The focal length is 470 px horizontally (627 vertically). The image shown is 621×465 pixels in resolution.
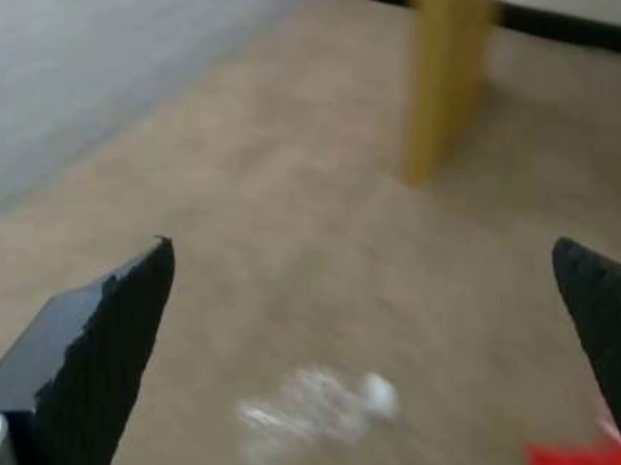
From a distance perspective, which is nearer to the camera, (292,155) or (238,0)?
(292,155)

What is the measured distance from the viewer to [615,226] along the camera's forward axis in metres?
0.662

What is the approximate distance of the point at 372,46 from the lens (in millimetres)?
1135

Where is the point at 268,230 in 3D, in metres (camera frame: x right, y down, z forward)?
(-0.063, -0.003, 0.704)

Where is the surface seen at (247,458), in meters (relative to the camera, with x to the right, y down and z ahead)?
(-0.065, 0.176, 0.470)

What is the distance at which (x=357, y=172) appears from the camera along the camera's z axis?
0.791m

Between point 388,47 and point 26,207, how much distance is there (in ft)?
2.646

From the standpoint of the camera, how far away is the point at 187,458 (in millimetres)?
475

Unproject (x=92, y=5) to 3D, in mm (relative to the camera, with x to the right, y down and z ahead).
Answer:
(-660, -518, 1433)

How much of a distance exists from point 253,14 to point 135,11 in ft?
1.180

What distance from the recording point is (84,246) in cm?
70.6

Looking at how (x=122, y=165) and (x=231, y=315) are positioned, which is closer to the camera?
(x=231, y=315)

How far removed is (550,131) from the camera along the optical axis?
0.842 meters

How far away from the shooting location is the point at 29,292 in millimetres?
650

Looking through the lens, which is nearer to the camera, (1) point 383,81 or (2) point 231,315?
(2) point 231,315

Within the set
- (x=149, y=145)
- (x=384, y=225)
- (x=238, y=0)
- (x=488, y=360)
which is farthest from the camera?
(x=238, y=0)

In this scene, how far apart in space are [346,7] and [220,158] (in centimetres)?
66.7

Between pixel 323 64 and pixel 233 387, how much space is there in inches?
27.78

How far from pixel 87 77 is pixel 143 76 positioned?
135mm

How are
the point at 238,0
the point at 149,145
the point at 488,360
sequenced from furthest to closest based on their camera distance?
the point at 238,0
the point at 149,145
the point at 488,360

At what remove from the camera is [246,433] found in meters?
0.490

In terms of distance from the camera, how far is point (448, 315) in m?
0.575

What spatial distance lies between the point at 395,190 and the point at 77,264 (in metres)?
0.491
